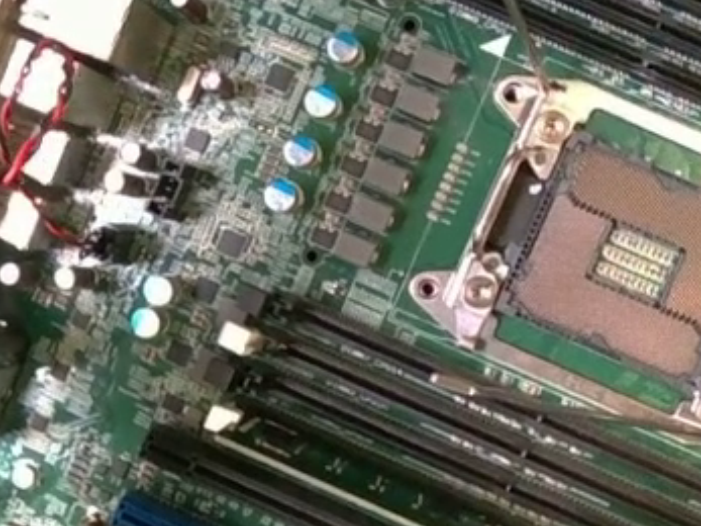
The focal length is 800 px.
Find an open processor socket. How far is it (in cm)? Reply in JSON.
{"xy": [627, 257], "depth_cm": 21.0}
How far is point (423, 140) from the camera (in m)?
0.207
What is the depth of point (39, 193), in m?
0.207
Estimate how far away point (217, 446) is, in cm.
21.8
